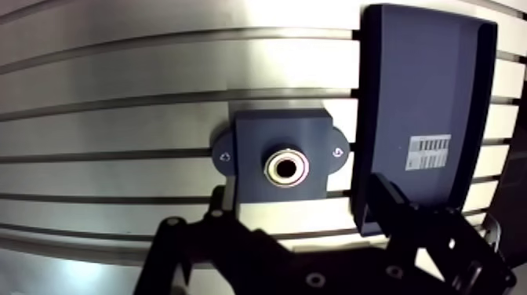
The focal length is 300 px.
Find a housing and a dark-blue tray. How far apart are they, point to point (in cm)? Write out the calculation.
Housing: pixel (281, 129), depth ≈ 22.7 cm
Dark-blue tray: pixel (423, 85), depth ≈ 23.2 cm
Gap across the image ≈ 13.7 cm
Depth gap = 23.2 - 22.7 = 0.5 cm
Total distance = sqrt(gap across the image^2 + depth gap^2) = sqrt(13.7^2 + 0.5^2) = 13.7 cm
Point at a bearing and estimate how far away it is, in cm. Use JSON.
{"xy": [285, 168], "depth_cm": 23.7}
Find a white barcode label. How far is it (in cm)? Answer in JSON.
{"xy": [431, 151], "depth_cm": 25.9}
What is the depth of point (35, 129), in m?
0.245
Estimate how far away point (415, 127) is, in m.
0.248
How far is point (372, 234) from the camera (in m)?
0.274
